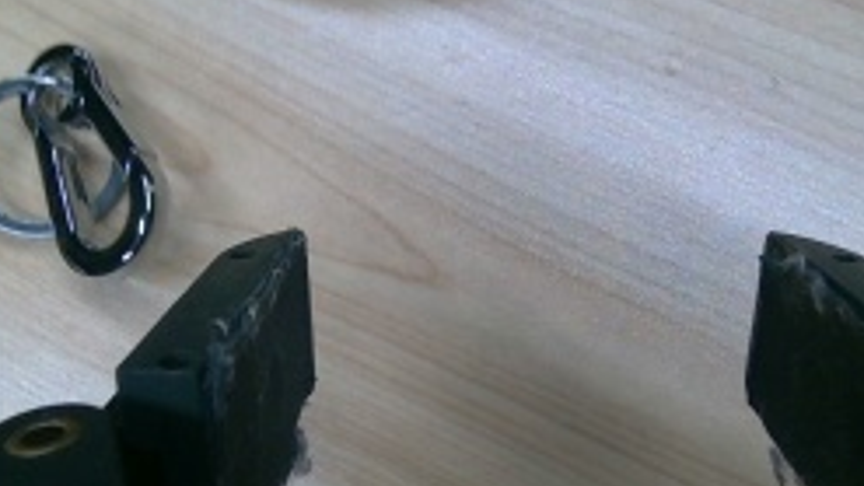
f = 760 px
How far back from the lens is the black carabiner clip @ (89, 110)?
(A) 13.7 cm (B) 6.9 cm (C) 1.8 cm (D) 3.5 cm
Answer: A
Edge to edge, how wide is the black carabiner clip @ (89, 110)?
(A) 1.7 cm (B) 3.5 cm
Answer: A
